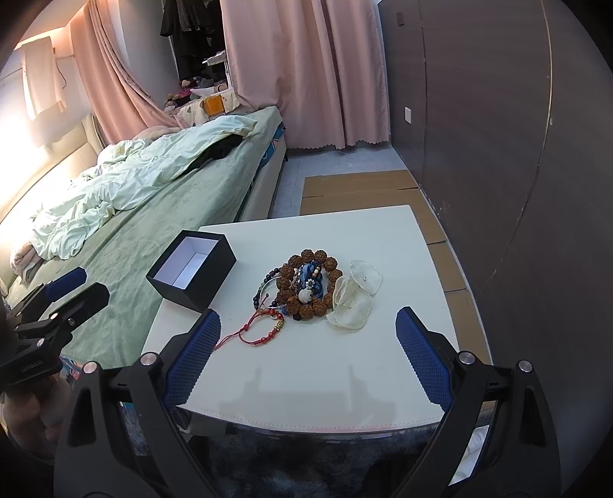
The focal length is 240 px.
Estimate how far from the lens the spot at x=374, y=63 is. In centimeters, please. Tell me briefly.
120.4 cm or so.
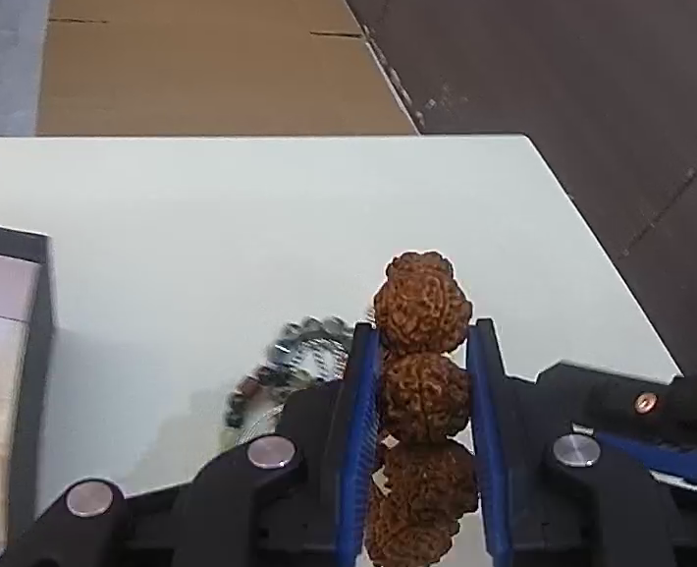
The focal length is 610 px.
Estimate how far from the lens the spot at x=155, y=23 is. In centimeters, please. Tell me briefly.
107.4 cm or so.
